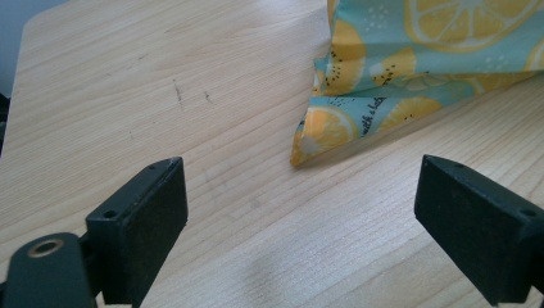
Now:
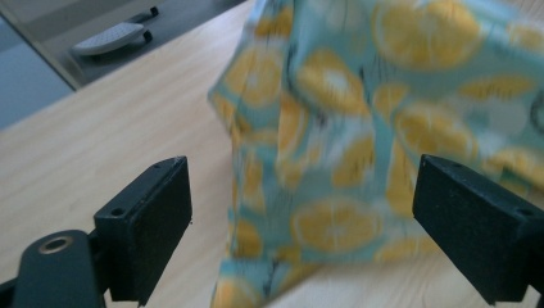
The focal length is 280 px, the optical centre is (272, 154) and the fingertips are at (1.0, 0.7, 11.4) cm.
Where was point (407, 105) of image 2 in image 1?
out of view
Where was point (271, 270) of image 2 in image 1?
[373, 103]
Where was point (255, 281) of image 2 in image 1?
[355, 114]
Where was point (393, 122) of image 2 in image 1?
out of view
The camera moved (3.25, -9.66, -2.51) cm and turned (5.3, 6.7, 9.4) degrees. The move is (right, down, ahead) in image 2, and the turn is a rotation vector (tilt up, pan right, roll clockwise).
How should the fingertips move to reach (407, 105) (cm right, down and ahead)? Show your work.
Match in image 1: out of view, so can't triangulate
Depth ≈ 18.9 cm
Right of the camera = (x - centre x) × depth / focal length = (407 - 272) × 18.9 / 280 = 9.1 cm
Down from the camera = (y - centre y) × depth / focal length = (105 - 154) × 18.9 / 280 = -3.3 cm
From the fingertips = (right, down, depth) - fingertips = (9.1, -3.3, 18.9) - (1.0, 0.7, 11.4) = (8.1, -4.0, 7.5) cm
Is that point where the fingertips would close? no
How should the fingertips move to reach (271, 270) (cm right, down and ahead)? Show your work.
Match in image 1: (373, 103)
Lens distortion: small
Without the rotation = (373, 103) rotated by (-5.3, -6.7, -9.4) degrees = (329, 118)
Shift in y = 118 - 270 = -152 px
Pixels from centre = 118 - 154 = -36 px
Depth = (focal length × move down - pixels from centre × move ahead) / shift = (280 × (-9.66) - (-36) × (-2.51)) / (-152) = (-2704.8 - 90.36) / (-152) = -2795.16 / (-152) = 18.4 cm
Right of the camera = (x - centre x) × depth / focal length = (271 - 272) × 18.4 / 280 = -0.1 cm
Down from the camera = (y - centre y) × depth / focal length = (270 - 154) × 18.4 / 280 = 7.6 cm
From the fingertips = (right, down, depth) - fingertips = (-0.1, 7.6, 18.4) - (1.0, 0.7, 11.4) = (-1.1, 6.9, 7.0) cm
Is that point where the fingertips would close? no
